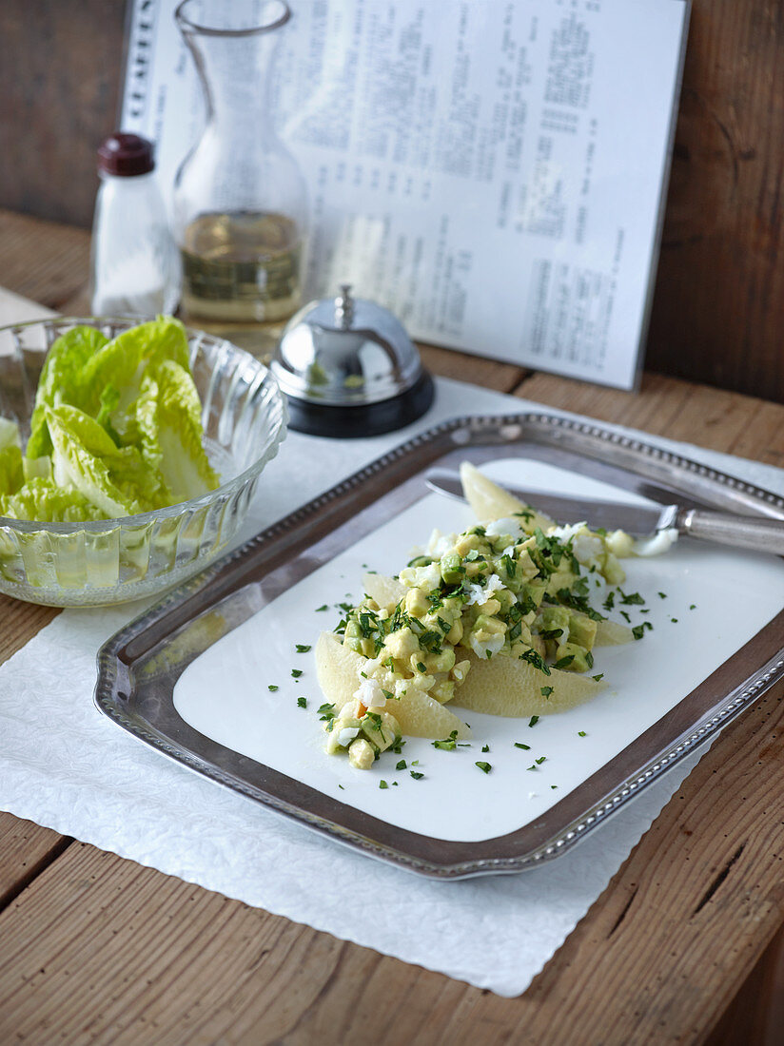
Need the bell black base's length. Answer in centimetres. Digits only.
8.0
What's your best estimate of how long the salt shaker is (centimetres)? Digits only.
10.5
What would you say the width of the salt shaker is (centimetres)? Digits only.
4.5
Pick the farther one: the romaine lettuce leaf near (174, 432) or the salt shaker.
salt shaker
